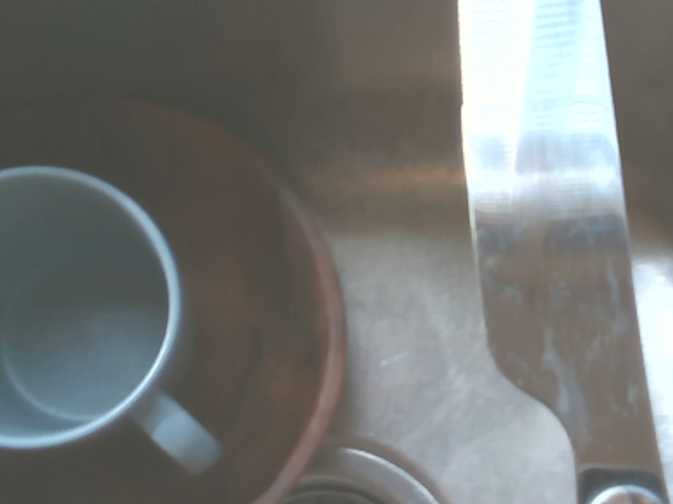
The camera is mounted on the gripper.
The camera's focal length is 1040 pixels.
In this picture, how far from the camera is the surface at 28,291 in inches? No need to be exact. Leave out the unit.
15

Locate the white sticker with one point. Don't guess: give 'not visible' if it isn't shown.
not visible

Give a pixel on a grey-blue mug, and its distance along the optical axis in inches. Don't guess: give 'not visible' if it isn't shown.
35,307, 15 inches

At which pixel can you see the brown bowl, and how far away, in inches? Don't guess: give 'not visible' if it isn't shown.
265,365, 16 inches

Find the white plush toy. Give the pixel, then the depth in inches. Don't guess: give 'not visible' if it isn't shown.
not visible

